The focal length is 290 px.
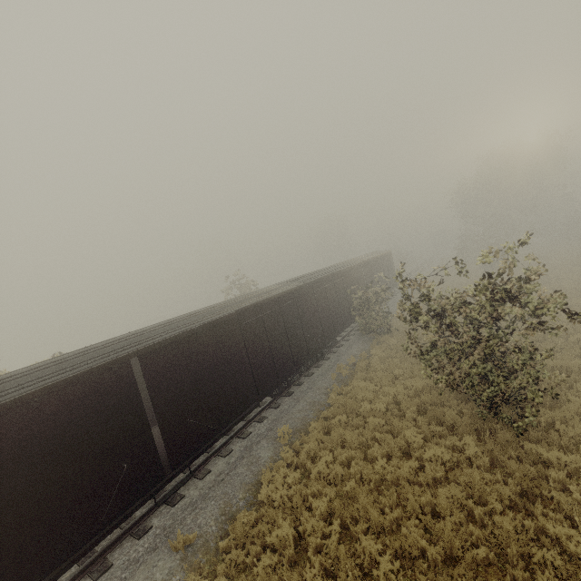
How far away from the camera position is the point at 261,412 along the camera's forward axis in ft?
40.9

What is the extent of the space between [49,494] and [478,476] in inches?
372

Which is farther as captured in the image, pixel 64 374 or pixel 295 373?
pixel 295 373

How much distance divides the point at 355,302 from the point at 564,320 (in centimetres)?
1060

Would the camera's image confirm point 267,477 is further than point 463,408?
No

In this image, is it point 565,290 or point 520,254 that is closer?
point 565,290

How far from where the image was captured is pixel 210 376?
9.38 meters

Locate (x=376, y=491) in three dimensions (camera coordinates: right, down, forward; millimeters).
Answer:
(2386, 5592, 8078)

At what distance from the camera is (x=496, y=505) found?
21.4 ft

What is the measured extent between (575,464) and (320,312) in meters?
10.8

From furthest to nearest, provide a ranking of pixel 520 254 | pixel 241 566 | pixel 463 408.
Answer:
pixel 520 254
pixel 463 408
pixel 241 566

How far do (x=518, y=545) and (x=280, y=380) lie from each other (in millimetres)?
8288

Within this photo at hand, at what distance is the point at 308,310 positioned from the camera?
48.9ft

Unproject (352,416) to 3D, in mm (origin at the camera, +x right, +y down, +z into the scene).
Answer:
(2475, 5004, 11562)

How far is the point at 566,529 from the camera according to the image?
18.0ft

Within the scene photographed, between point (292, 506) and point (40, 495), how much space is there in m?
5.99

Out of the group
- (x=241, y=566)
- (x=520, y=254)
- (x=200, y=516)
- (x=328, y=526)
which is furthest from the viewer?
(x=520, y=254)

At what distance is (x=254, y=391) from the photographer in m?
10.9

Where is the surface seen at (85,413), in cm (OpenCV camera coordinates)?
(-459, 276, 651)
